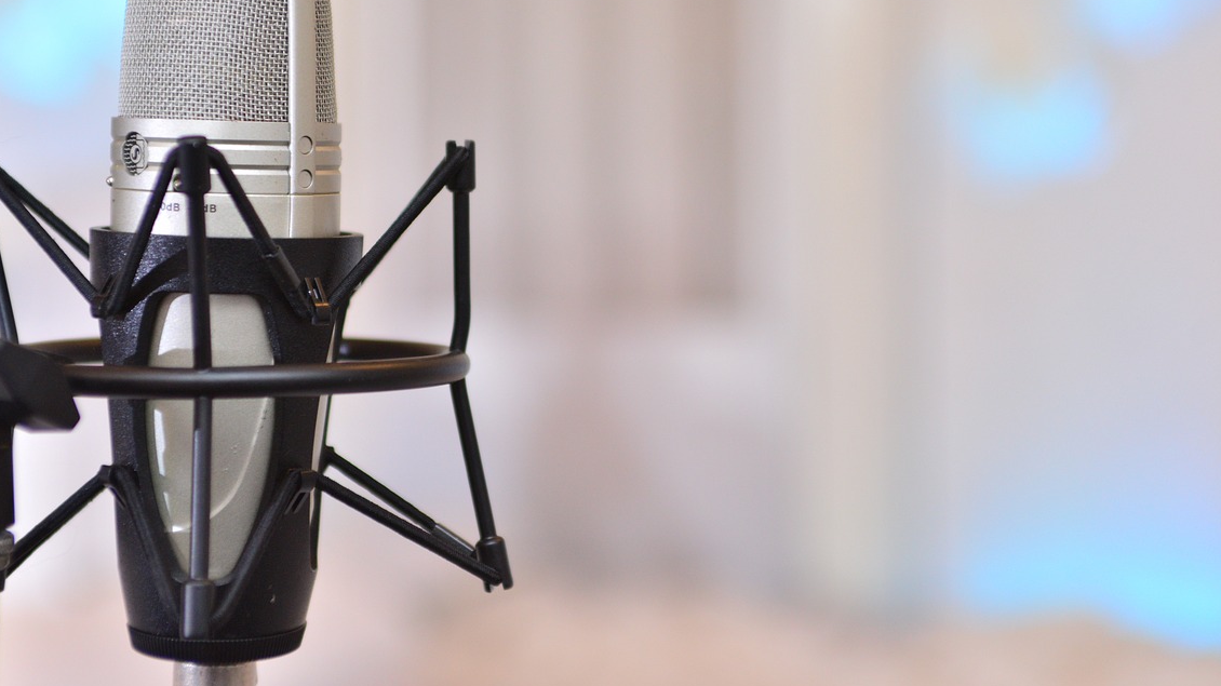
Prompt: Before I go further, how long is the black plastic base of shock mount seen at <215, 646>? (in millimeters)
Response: 39 mm

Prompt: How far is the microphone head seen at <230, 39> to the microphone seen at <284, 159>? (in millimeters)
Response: 30 mm

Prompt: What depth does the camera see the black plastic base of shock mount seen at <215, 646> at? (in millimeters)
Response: 497 mm

